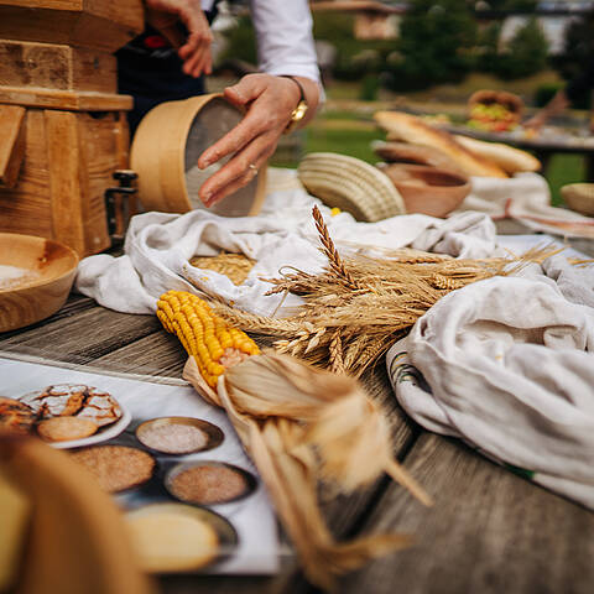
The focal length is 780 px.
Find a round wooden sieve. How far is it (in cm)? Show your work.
Pixel: (181, 155)
Opposite edges: (152, 109), (233, 215)
Size in the image = √((233 - 152)² + (215 - 109)²) = 133 px
Real size ≈ 19.6 cm
Depth = focal length · real size / size in the image = 780 · 19.6 / 133 = 114.9 cm
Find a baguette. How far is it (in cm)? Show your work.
Pixel: (436, 141)
Opposite edges: (376, 111), (506, 176)
Size in the image = √((506 - 376)² + (176 - 111)²) = 145 px
Real size ≈ 32.4 cm
Depth = focal length · real size / size in the image = 780 · 32.4 / 145 = 174.3 cm
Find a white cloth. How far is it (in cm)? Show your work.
Pixel: (261, 244)
Opposite edges: (79, 270), (491, 222)
Size in the image = √((491 - 79)² + (270 - 222)²) = 415 px
Real size ≈ 56.5 cm
Depth = focal length · real size / size in the image = 780 · 56.5 / 415 = 106.2 cm
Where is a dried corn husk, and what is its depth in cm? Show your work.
Pixel: (309, 449)
Opposite edges: (255, 355), (371, 556)
Size in the image = √((371 - 255)² + (556 - 355)²) = 232 px
Real size ≈ 19.7 cm
Depth = focal length · real size / size in the image = 780 · 19.7 / 232 = 66.2 cm
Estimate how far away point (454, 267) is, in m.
0.935
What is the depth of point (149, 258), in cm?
98.8
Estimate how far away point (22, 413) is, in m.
0.734
